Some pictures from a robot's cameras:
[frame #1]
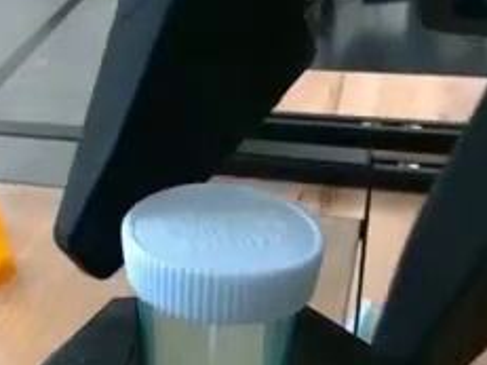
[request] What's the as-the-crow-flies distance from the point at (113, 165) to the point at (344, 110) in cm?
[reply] 54.5
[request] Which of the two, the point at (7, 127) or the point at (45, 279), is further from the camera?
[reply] point at (7, 127)
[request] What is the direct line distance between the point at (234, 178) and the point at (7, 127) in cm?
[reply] 187.4
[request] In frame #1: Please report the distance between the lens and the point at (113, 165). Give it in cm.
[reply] 10.4
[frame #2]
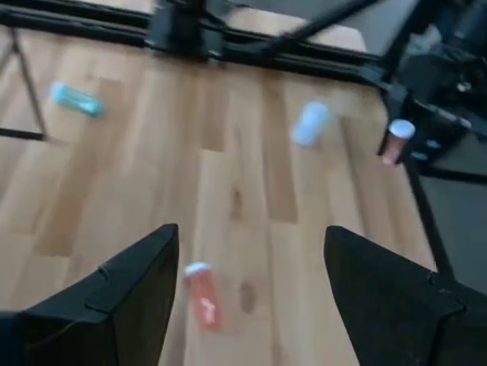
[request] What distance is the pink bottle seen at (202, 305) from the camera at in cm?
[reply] 37.8
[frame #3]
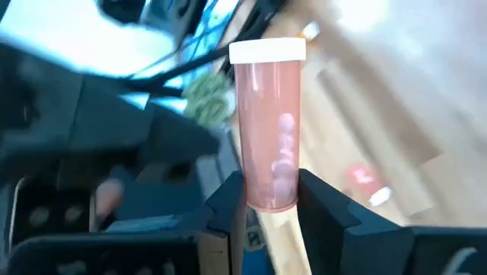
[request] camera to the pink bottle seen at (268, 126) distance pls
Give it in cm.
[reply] 9.1
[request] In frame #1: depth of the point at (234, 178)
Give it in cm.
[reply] 56.9
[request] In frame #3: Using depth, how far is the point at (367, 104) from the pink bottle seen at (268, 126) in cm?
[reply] 34.5
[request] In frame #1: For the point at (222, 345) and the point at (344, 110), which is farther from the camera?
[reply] point at (344, 110)
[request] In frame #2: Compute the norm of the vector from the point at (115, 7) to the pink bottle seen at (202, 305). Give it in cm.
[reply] 53.4
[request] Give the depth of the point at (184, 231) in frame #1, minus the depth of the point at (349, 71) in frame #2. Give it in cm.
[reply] -55.5
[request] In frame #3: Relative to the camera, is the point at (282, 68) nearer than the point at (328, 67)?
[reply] Yes
